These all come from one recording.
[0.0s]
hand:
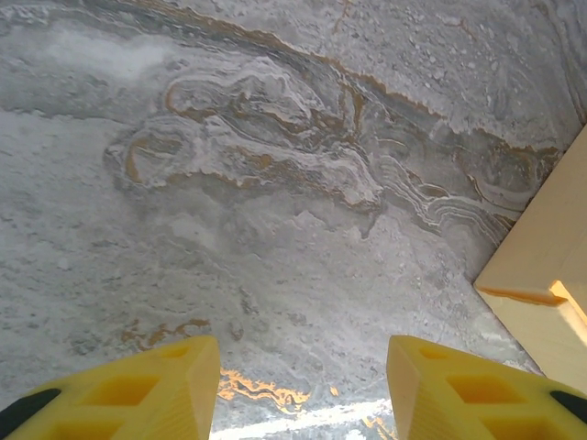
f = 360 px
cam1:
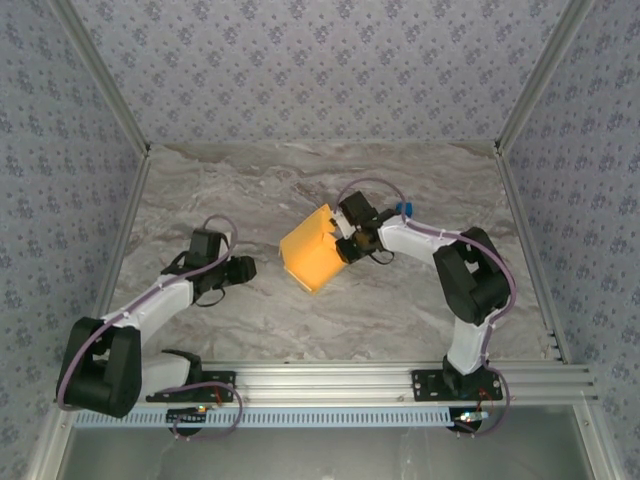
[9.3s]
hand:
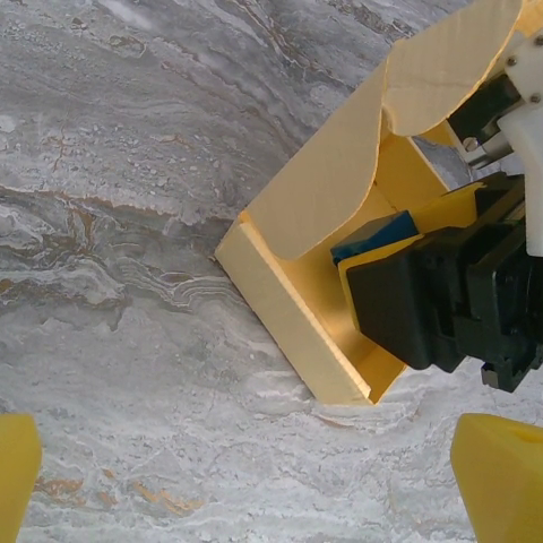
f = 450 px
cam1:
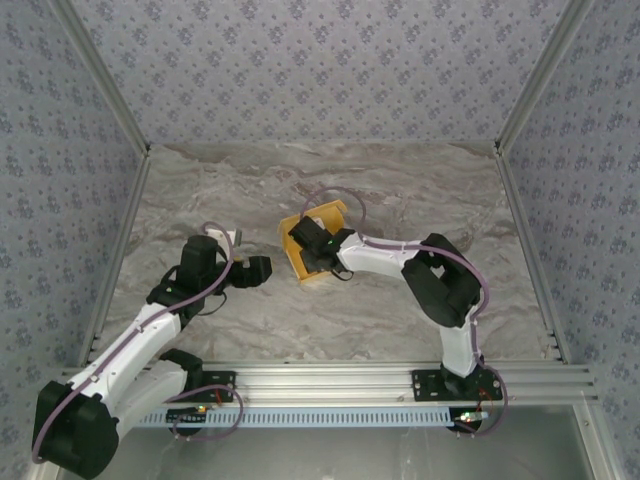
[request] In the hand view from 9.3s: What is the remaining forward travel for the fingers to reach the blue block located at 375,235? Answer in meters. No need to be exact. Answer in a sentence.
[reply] The approach depth from the fingertips to the blue block located at 375,235 is about 0.16 m.
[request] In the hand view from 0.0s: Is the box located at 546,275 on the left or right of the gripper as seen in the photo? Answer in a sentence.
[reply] Aligning the TCP with the box located at 546,275 requires a shift to the right.
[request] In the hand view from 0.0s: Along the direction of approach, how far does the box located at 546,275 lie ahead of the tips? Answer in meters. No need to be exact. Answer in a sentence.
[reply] The approach depth from the fingertips to the box located at 546,275 is about 0.05 m.
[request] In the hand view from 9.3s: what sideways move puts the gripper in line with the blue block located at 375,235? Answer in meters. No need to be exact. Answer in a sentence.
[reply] Lining my fingers up with the blue block located at 375,235 takes a sideways move of 0.07 m to the right.
